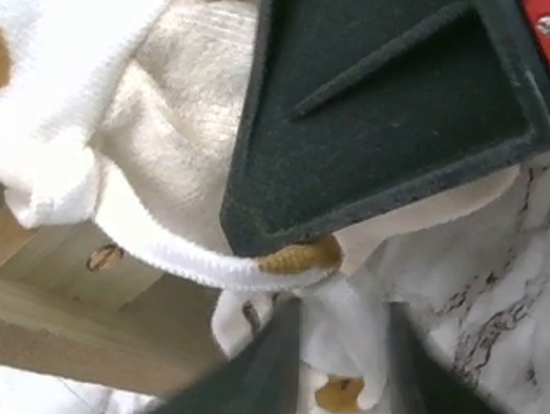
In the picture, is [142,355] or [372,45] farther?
[142,355]

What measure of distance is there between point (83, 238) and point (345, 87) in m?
0.09

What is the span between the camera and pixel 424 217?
0.14m

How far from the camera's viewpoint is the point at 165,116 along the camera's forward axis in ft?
0.46

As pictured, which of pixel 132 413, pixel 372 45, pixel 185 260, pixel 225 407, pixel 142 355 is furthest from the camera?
pixel 132 413

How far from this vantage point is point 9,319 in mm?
158

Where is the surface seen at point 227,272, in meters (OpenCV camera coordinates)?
(-0.009, 0.013, 0.141)

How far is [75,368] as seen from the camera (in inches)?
7.09

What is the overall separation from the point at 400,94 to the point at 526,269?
13.7 centimetres

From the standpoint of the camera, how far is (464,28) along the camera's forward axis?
0.339ft

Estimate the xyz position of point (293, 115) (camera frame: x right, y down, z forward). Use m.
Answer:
(0.004, -0.017, 0.129)

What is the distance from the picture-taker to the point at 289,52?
0.414ft

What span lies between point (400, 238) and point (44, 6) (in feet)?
0.52

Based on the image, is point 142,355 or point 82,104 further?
point 142,355

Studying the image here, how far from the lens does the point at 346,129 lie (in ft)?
0.41

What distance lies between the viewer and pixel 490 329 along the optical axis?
0.23 metres

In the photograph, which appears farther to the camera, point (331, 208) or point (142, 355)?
point (142, 355)

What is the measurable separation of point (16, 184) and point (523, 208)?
0.17 metres

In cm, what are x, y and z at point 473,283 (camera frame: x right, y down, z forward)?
(7.1, 2.7, 23.4)

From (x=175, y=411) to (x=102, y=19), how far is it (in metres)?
0.08

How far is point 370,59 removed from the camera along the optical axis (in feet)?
0.37

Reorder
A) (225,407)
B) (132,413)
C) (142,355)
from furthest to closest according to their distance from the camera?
(132,413) → (142,355) → (225,407)

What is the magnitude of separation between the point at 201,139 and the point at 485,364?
0.14m
